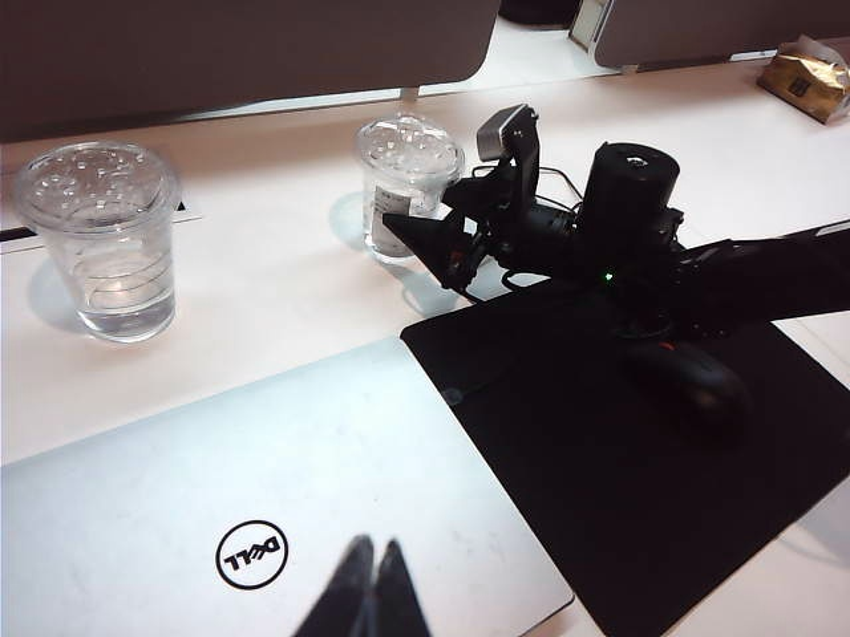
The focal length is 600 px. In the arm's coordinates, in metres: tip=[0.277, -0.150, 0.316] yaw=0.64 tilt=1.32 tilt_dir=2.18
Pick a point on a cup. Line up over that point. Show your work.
Cup: pixel (98, 199)
Spot straight below the gripper: below the image
Error right in the image ≈ -0.186 m
Error up in the image ≈ 0.281 m
Image right, in the arm's axes = (cos(yaw), sin(yaw)) = (cos(0.64), sin(0.64)) = (0.802, 0.597)
Image up, in the arm's axes = (-sin(yaw), cos(yaw)) = (-0.597, 0.802)
Move = error right × image right + error up × image up = -0.186 × (0.802, 0.597) + 0.281 × (-0.597, 0.802) = (-0.317, 0.114) m
Goal = tip + move = (0.277, -0.150) + (-0.317, 0.114) = (-0.040, -0.036) m
Distance to move = √((-0.317)² + 0.114²) = 0.337 m
Lined up before the move (within 0.02 m)? 0.337 ≥ 0.02, so no
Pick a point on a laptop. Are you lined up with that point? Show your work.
Laptop: pixel (207, 516)
Spot straight below the gripper: below the image
Error right in the image ≈ -0.091 m
Error up in the image ≈ 0.136 m
Image right, in the arm's axes = (cos(yaw), sin(yaw)) = (cos(0.64), sin(0.64)) = (0.802, 0.597)
Image up, in the arm's axes = (-sin(yaw), cos(yaw)) = (-0.597, 0.802)
Move = error right × image right + error up × image up = -0.091 × (0.802, 0.597) + 0.136 × (-0.597, 0.802) = (-0.154, 0.055) m
Goal = tip + move = (0.277, -0.150) + (-0.154, 0.055) = (0.123, -0.095) m
Distance to move = √((-0.154)² + 0.055²) = 0.164 m
Lined up (within 0.02 m)? 0.164 ≥ 0.02, so no
